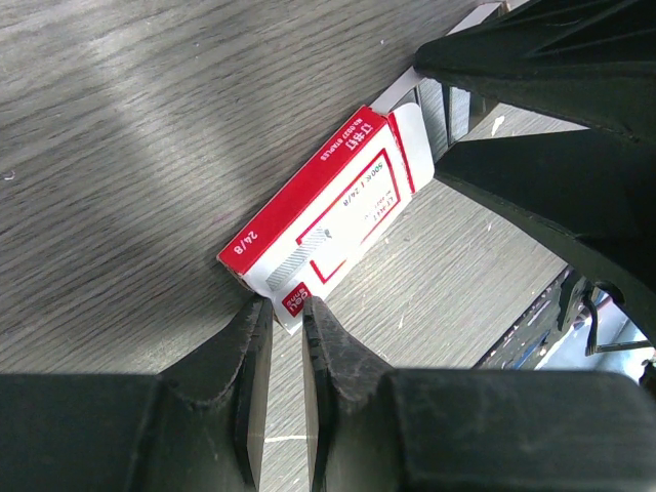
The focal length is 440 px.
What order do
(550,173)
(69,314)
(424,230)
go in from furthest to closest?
1. (424,230)
2. (550,173)
3. (69,314)

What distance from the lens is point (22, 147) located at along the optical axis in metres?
0.083

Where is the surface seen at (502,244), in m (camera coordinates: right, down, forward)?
(0.107, -0.001, 0.281)

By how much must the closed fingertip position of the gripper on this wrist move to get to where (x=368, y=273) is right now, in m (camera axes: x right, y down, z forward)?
(0.032, -0.007, 0.041)

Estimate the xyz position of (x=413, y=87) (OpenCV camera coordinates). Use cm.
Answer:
(2.8, -5.2, 14.8)

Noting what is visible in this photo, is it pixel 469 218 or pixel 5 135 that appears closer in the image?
pixel 5 135

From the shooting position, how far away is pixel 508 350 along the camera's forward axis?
0.382m

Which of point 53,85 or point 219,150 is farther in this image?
point 219,150

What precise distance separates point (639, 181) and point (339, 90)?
0.319ft

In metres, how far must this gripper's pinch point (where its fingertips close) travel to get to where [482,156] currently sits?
0.091

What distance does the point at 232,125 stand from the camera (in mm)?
116

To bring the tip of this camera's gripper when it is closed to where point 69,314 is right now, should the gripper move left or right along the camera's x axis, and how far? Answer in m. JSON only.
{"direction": "left", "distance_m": 0.048}

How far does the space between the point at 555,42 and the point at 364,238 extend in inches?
3.07

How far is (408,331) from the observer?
0.779ft

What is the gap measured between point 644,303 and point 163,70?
139 millimetres

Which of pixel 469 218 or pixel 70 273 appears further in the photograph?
pixel 469 218

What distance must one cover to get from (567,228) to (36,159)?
0.471 ft

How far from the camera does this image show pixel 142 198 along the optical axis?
10.6 centimetres

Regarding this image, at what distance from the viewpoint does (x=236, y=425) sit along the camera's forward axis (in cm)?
6.6

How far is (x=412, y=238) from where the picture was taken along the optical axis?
203 millimetres

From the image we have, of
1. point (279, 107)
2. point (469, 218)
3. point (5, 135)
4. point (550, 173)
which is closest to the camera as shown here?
point (5, 135)

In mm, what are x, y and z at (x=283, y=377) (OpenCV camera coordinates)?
(-18, 53, 177)

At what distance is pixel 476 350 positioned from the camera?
326 mm

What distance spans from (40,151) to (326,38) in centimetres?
8.1

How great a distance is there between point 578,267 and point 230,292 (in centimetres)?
11.0

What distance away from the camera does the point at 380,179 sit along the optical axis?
0.150m

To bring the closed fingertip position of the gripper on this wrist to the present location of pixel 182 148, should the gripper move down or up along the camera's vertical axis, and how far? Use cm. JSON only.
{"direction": "up", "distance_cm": 4.3}
